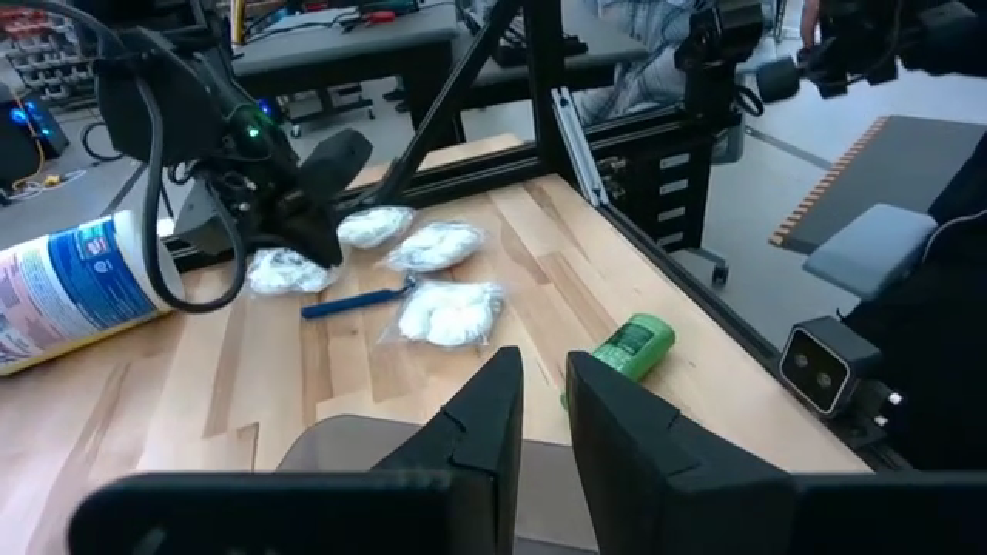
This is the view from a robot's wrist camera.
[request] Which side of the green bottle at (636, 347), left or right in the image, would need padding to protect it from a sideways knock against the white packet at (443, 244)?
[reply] left
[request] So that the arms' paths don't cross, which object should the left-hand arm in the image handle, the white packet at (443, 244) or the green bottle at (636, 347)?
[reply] the white packet
